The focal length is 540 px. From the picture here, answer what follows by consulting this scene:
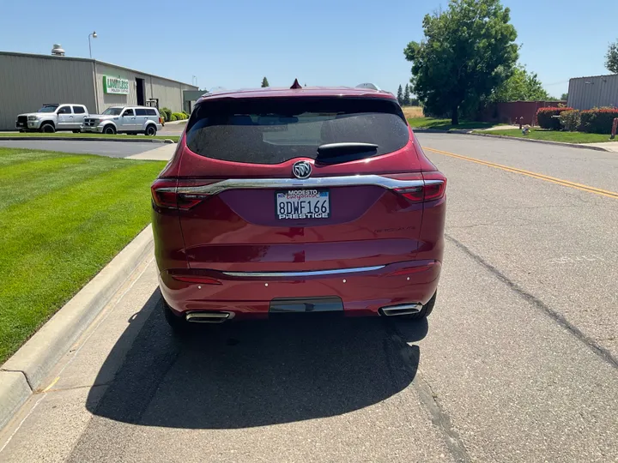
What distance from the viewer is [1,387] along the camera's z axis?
326 centimetres

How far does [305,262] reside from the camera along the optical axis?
3.40 m

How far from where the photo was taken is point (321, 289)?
3.46 m

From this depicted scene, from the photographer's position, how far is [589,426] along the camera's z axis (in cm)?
302

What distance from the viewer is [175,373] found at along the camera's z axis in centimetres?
374

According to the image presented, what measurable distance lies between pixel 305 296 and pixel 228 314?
0.55 meters

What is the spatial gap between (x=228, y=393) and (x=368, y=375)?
0.94 m

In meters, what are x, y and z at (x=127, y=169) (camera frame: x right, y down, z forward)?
(-4.46, -1.53, 13.28)

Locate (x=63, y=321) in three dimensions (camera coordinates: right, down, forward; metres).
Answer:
(-1.92, 0.71, 4.22)

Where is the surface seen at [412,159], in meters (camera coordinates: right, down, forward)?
(0.68, -0.47, 3.56)

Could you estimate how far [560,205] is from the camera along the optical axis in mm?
9164

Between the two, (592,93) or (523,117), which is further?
(523,117)

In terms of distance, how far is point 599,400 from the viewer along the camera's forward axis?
3.27 m

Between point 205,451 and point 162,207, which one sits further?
point 162,207

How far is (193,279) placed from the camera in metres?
3.50

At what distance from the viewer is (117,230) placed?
7062 mm

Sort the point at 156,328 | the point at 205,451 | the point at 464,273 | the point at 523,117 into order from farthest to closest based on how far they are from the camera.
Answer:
the point at 523,117 > the point at 464,273 > the point at 156,328 > the point at 205,451

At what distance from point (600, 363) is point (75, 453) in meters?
3.39

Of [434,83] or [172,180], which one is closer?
[172,180]

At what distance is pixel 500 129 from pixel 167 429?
4186cm

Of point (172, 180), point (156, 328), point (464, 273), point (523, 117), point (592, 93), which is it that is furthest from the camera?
point (523, 117)

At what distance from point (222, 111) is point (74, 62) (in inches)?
1589

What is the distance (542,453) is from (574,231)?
5352mm
